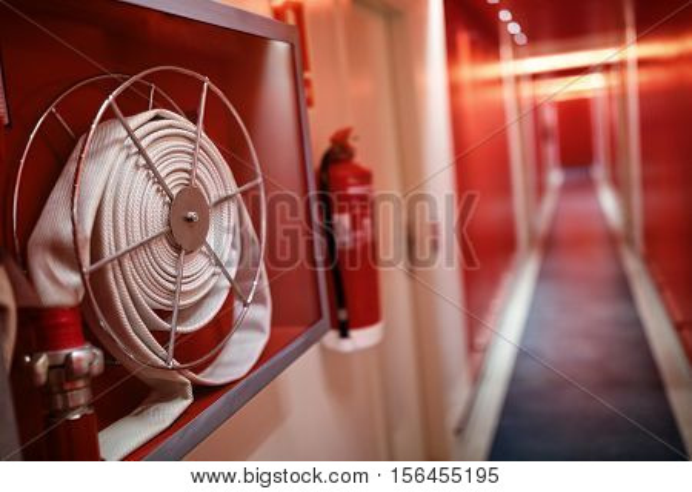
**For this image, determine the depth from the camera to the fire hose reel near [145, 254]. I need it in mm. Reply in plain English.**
Along the camera's viewing axis, the fire hose reel near [145, 254] is 1509 mm out.

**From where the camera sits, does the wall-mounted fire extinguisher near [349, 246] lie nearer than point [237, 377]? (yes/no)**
No

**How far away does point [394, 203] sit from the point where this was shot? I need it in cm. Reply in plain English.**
Seen from the camera, point [394, 203] lies at a depth of 257.8 cm.

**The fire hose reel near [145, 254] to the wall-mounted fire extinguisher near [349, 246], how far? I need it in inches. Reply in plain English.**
Going straight from the fire hose reel near [145, 254] to the wall-mounted fire extinguisher near [349, 246] covers 30.9 in.

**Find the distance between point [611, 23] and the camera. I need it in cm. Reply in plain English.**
From the viewpoint of this photo, point [611, 23] is 212.2 cm away.

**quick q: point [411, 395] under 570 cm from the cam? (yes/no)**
Yes

